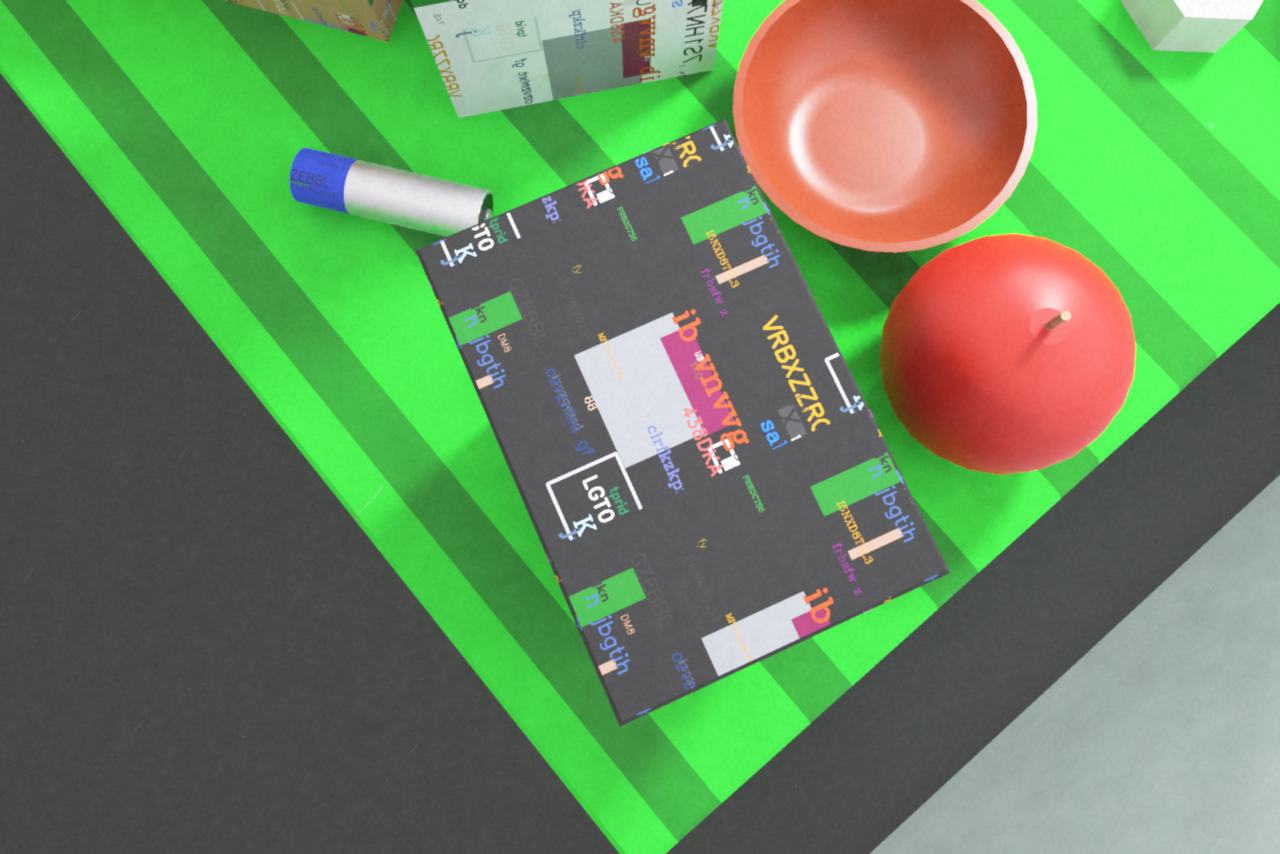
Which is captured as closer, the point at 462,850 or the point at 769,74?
the point at 769,74

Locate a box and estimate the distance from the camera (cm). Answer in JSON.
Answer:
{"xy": [678, 420], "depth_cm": 16.5}

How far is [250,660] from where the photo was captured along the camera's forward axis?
0.902m

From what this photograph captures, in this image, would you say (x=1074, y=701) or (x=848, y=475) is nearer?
(x=848, y=475)

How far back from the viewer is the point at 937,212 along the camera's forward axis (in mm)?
311

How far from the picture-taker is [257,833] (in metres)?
0.877

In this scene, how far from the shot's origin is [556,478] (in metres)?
0.164

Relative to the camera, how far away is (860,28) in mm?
321

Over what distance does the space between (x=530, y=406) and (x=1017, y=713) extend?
865mm

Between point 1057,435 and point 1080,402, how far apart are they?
0.011 meters

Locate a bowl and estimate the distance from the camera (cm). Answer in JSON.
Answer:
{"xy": [885, 118], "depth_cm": 32.4}

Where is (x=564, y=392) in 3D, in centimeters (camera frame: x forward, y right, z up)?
(16.6, -1.4, 0.6)

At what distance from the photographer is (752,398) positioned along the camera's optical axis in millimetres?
166

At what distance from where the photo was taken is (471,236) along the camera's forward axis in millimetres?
171

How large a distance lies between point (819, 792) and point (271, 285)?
2.451 ft

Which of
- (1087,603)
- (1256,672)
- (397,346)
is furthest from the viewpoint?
(1087,603)

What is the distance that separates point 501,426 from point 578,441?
14 millimetres

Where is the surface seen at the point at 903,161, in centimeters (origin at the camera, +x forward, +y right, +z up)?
(32.1, 9.1, 9.2)

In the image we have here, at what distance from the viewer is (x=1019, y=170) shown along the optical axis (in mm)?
297
